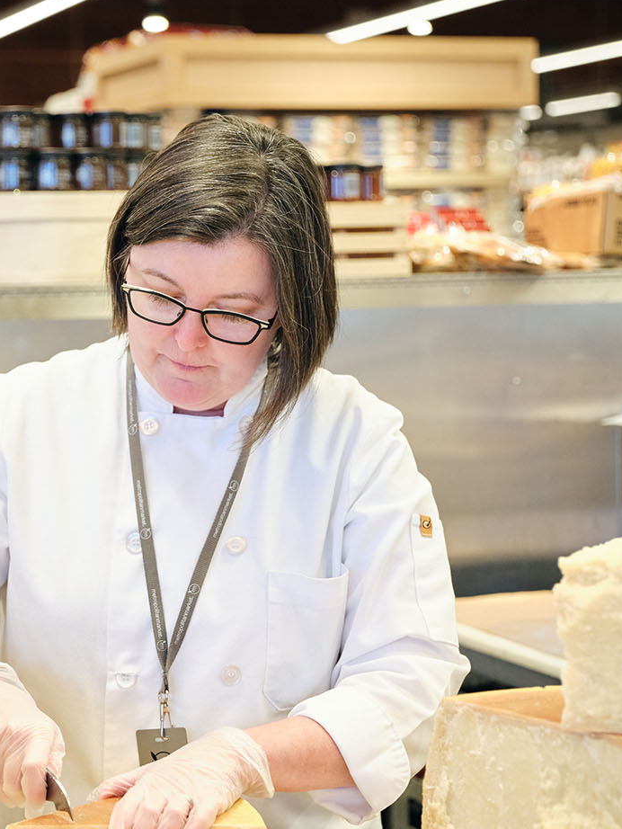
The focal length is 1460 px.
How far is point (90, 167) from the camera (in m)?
3.309
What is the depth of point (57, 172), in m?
3.289
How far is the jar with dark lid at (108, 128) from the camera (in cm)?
335.9
